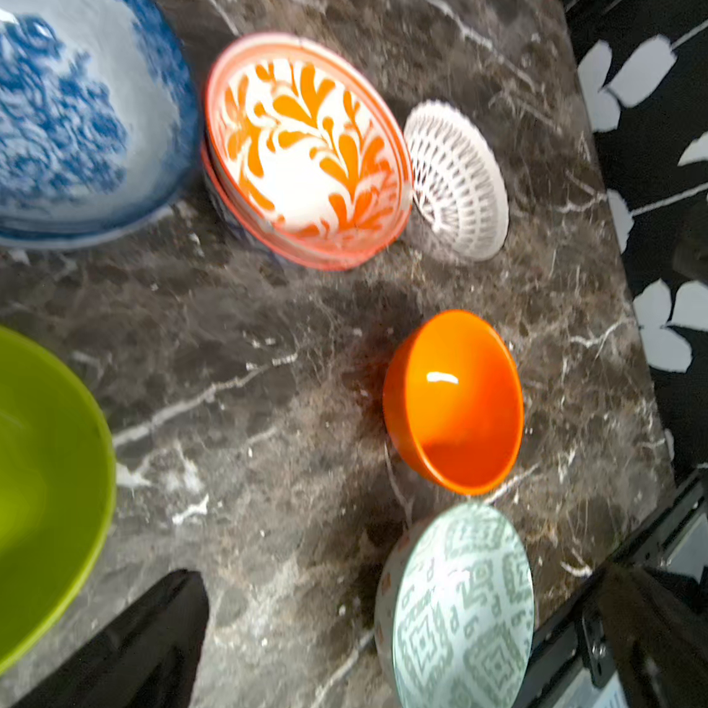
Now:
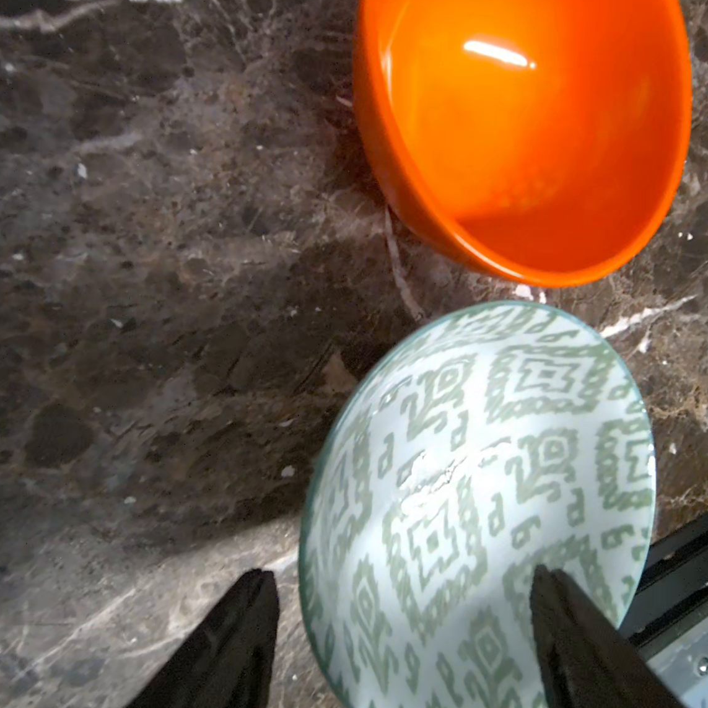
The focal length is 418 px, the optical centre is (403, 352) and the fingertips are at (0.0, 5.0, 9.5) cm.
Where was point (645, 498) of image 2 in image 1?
[529, 593]
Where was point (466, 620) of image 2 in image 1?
[447, 687]
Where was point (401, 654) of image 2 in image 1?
out of view
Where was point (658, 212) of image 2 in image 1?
[517, 442]
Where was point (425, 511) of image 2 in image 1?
[416, 623]
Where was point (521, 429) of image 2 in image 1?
[462, 563]
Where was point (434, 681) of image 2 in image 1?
out of view
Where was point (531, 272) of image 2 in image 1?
[467, 487]
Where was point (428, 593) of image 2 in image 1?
[425, 674]
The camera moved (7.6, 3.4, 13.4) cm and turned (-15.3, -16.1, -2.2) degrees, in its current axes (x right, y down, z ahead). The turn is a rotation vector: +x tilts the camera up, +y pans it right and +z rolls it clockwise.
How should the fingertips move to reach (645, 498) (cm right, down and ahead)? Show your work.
Same point in image 1: (529, 593)
Lens distortion: small, but non-square pixels can throw off triangulation
Depth ≈ 14.1 cm
Right of the camera ≈ 8.2 cm
Down from the camera ≈ 4.6 cm
Offset = (right, down, depth) - fingertips = (8.2, 4.6, 14.1) - (0.0, 5.0, 9.5) = (8.2, -0.4, 4.6) cm
Between the fingers? no
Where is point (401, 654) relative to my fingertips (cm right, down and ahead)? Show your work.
Same point in image 1: out of view, so can't triangulate
Depth ≈ 12.8 cm
Right of the camera ≈ -0.1 cm
Down from the camera ≈ 8.7 cm
Offset = (right, down, depth) - fingertips = (-0.1, 8.7, 12.8) - (0.0, 5.0, 9.5) = (-0.1, 3.7, 3.3) cm
Between the fingers? no
